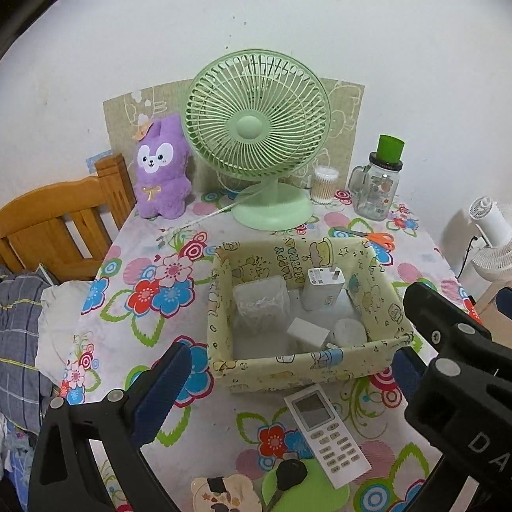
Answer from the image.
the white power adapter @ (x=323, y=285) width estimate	52 millimeters
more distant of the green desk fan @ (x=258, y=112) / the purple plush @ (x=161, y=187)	the purple plush
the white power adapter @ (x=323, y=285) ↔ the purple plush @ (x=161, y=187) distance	381 millimeters
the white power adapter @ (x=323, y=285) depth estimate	296 millimeters
